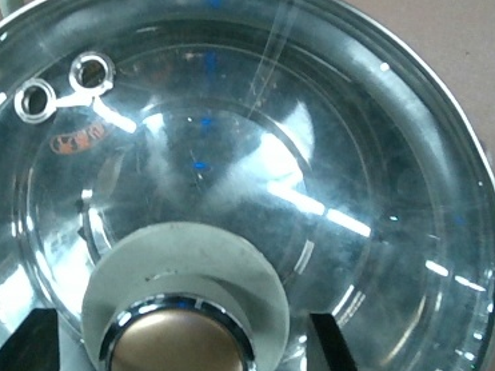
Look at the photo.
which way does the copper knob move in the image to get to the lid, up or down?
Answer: Up.
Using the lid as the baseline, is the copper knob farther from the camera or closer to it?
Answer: Closer.
